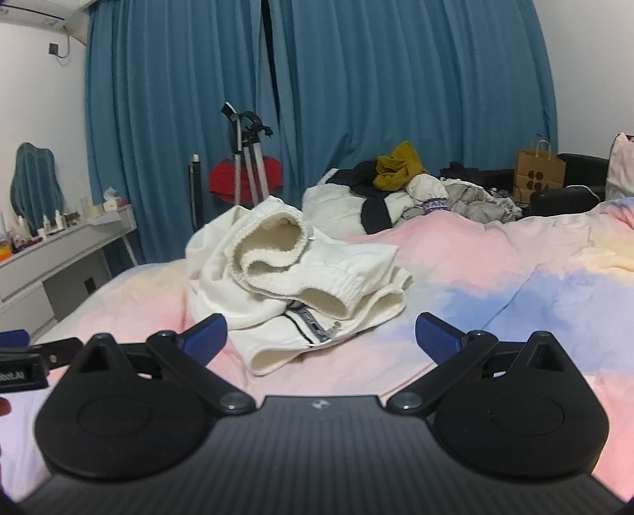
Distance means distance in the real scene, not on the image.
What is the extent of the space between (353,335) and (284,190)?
137.4 cm

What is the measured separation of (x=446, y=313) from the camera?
0.351 m

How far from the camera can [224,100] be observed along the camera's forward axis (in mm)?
1492

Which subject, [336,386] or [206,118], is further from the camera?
[206,118]

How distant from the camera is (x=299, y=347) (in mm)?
331

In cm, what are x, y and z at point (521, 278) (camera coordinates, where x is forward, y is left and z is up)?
(38.2, -30.8, -3.8)

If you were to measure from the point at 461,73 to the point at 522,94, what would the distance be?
416 mm

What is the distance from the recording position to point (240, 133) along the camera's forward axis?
132.8 centimetres

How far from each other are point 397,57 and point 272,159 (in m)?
0.920

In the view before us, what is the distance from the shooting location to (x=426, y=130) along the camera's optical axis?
4.725ft

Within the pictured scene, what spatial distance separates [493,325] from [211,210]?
1.643 m

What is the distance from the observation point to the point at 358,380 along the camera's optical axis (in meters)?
0.280

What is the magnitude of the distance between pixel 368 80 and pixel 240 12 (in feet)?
3.021

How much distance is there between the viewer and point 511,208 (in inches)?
45.70

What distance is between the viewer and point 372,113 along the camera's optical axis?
56.58 inches

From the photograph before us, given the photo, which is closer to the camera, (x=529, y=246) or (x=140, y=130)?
(x=529, y=246)

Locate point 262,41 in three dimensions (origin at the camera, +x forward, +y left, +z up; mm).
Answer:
(1371, 359, 1251)

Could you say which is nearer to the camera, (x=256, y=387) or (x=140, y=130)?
(x=256, y=387)

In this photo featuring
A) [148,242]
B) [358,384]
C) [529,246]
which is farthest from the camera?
[148,242]

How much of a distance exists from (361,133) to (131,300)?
4.462ft

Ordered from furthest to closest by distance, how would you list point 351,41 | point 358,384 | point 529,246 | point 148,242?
point 148,242 → point 351,41 → point 529,246 → point 358,384

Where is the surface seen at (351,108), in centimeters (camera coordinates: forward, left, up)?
(145.3, -15.4, 78.8)

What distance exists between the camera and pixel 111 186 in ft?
5.357
